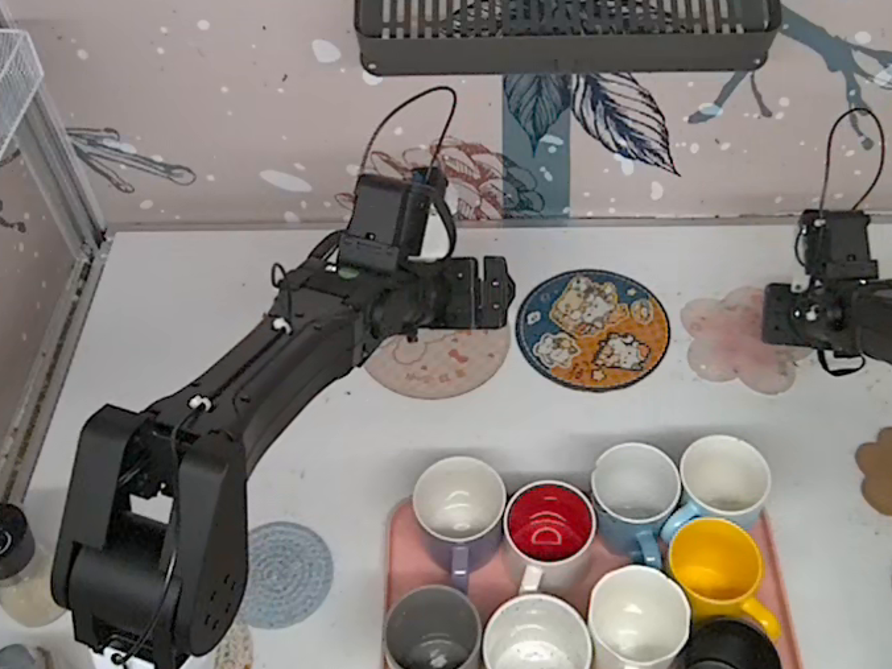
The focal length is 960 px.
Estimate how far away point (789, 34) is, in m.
1.082
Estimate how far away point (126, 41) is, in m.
1.078
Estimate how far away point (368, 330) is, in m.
0.707
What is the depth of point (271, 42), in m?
1.081
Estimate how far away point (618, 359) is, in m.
1.093
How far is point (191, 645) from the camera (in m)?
0.523
